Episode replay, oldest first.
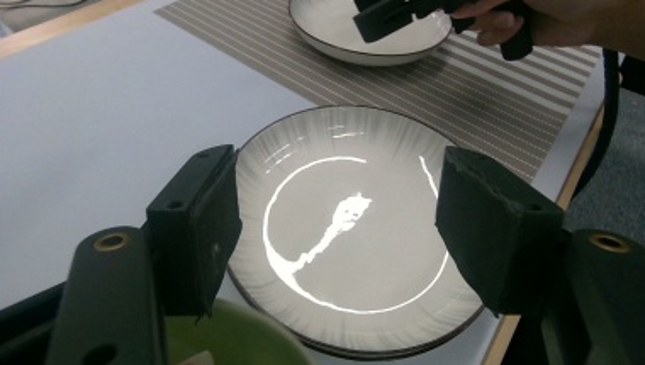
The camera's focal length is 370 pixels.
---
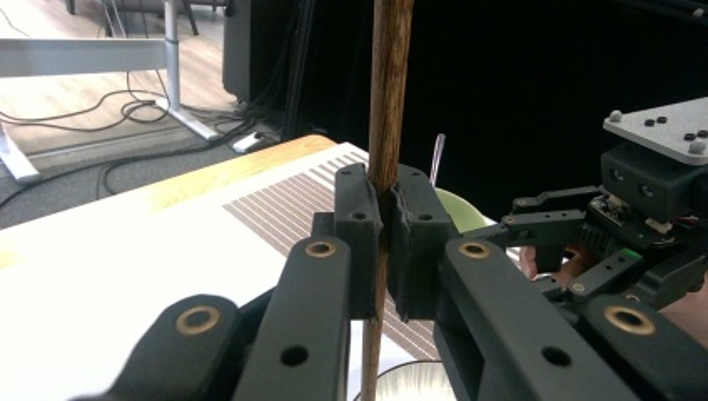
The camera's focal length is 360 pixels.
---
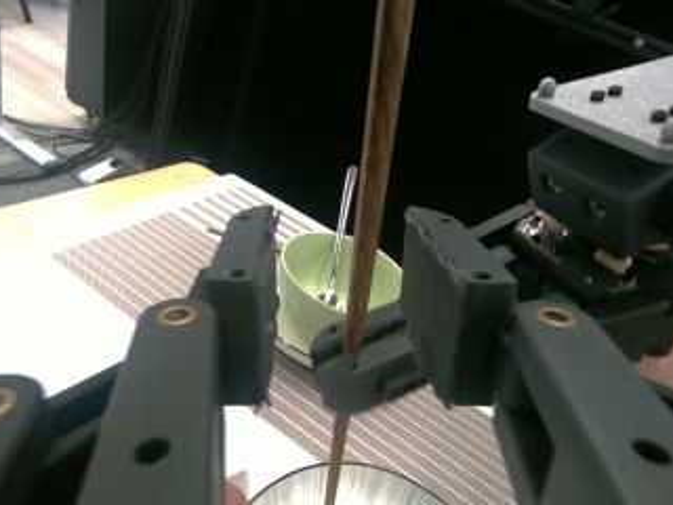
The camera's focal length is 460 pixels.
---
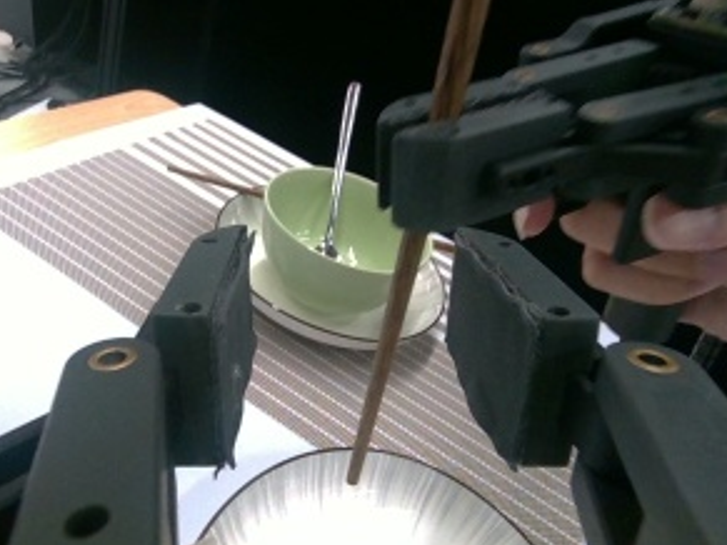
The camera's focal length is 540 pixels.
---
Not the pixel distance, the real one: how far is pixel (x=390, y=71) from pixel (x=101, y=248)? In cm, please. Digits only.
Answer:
106.0
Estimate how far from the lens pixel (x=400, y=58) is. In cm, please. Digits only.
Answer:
126.6
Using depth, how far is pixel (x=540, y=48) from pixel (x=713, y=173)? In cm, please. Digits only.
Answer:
6.9
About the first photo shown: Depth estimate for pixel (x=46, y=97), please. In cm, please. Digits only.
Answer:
33.7
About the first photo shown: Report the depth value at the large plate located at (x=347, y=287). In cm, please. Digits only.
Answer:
22.8
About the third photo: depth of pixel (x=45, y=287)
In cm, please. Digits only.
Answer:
35.9
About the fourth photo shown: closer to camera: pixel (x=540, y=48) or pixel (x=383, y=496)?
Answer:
pixel (x=540, y=48)
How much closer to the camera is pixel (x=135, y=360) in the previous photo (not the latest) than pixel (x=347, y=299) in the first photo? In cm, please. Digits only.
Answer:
15.9
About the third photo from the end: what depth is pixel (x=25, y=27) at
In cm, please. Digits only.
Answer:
250.4
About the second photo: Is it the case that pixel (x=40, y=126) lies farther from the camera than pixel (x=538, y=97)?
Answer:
Yes
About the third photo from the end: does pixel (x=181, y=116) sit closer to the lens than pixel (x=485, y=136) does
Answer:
No
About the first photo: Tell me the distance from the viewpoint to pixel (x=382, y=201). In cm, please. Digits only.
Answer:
27.0
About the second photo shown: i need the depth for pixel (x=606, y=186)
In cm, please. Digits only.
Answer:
21.4
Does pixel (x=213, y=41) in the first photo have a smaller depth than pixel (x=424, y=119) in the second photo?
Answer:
Yes
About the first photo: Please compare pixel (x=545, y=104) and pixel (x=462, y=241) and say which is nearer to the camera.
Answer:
pixel (x=462, y=241)
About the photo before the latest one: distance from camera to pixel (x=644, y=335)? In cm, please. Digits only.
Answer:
15.2
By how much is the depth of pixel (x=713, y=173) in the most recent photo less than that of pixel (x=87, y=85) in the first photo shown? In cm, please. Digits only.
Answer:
22.8
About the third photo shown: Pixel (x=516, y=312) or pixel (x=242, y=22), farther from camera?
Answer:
pixel (x=242, y=22)
